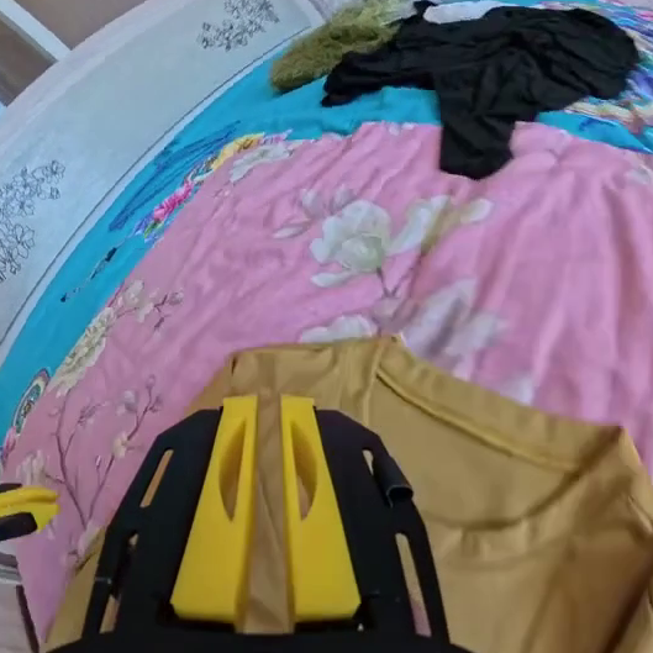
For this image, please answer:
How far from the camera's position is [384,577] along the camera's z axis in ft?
0.187

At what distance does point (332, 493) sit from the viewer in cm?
7.6

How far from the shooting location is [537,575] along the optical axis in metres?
0.123

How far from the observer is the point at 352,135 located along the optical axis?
1.398 feet

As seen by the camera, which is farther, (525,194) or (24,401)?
(24,401)

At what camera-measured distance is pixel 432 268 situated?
0.820 feet

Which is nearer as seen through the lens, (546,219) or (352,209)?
(546,219)

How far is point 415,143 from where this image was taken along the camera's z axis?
35.5 centimetres

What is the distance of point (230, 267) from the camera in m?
0.360

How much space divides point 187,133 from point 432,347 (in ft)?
3.327

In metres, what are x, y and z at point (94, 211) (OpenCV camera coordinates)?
(-0.621, -0.351, 0.816)

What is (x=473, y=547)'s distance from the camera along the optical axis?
0.143 metres

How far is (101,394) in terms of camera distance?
0.353 m

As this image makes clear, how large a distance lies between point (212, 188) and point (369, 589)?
0.590 m

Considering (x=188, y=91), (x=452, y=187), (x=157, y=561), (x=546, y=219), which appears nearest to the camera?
(x=157, y=561)

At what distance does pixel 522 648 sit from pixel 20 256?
3.703 feet

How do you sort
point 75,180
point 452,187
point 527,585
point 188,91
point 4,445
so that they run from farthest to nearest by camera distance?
point 188,91 → point 75,180 → point 4,445 → point 452,187 → point 527,585

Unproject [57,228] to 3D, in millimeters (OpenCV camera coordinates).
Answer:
(-701, -303, 751)

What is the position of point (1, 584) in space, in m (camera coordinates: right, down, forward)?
(-1.372, 1.042, 0.757)

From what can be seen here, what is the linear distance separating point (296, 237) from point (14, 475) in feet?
1.829

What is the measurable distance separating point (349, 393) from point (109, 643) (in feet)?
0.642

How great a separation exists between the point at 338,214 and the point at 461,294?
0.489 feet

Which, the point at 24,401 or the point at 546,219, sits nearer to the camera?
the point at 546,219
